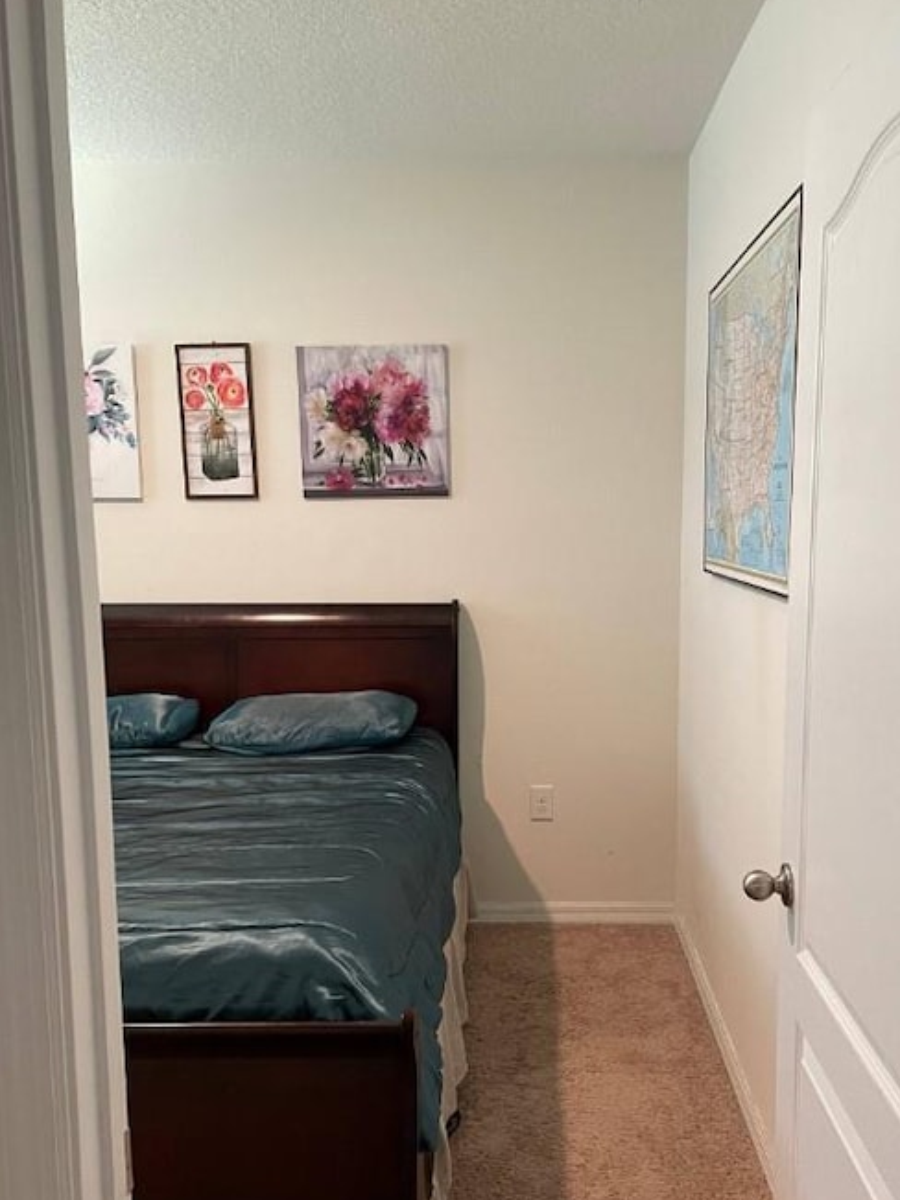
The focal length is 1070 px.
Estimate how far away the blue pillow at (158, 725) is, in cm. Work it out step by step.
Edge pixels: (107, 723), (199, 718)
True size ~ 29.0 cm
Size in the image = sqrt((199 - 107)**2 + (723 - 718)**2) = 92 px
Distance from the camera = focal length * true size / size in the image = 1070 * 29.0 / 92 = 337.3 cm
